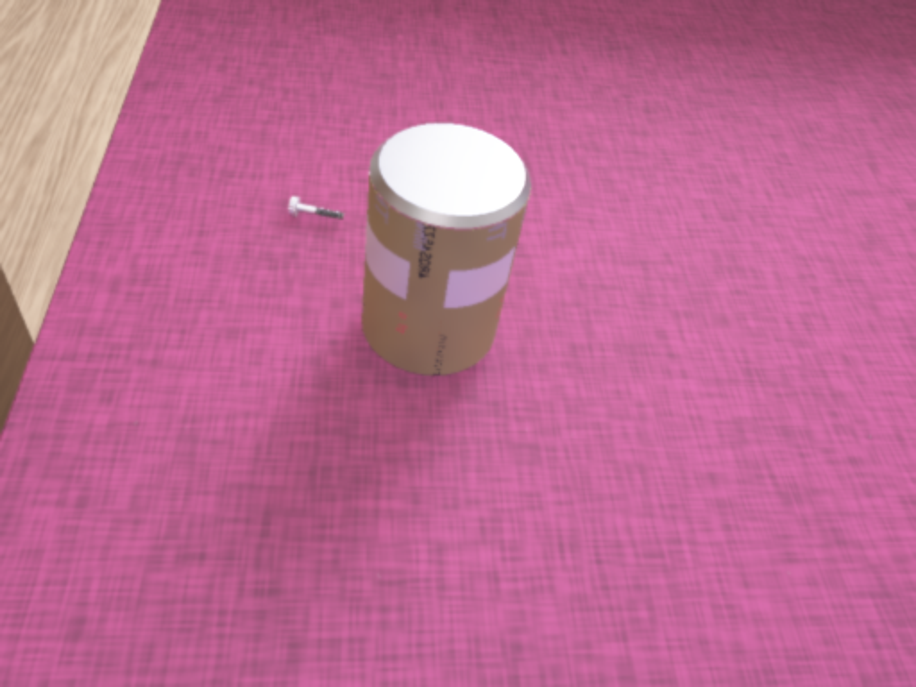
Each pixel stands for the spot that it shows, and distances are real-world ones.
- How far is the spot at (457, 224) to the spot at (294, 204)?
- 17 centimeters
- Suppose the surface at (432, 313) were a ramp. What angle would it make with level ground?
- 90 deg
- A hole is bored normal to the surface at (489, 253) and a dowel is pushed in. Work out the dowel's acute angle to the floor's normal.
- 90 deg
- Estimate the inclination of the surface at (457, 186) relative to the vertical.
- 90 deg
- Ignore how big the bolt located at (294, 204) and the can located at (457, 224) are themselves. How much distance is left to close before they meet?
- 6 centimeters
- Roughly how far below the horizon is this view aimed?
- 49 deg
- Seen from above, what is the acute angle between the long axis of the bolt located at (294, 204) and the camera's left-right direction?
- 8 deg
